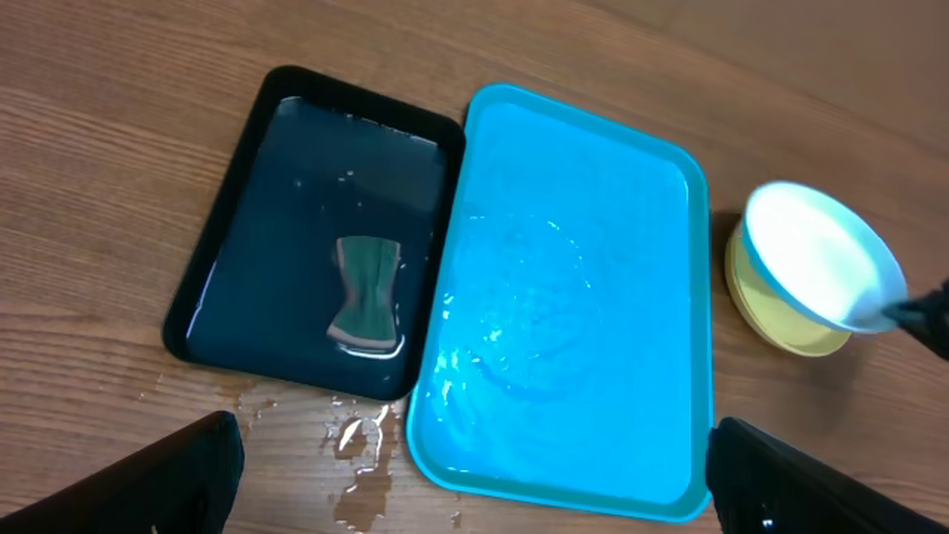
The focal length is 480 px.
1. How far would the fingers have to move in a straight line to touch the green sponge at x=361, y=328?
0.305 m
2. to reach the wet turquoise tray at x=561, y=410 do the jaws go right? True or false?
True
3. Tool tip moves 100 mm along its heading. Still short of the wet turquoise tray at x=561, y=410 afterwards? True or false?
True
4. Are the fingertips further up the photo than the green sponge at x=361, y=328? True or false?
False
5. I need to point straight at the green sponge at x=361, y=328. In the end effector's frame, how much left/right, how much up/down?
Left 0.092 m, then down 0.141 m
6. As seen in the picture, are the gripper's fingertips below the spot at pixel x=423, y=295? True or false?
True
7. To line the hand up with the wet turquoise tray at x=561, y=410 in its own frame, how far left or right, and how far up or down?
Right 0.078 m, then down 0.239 m
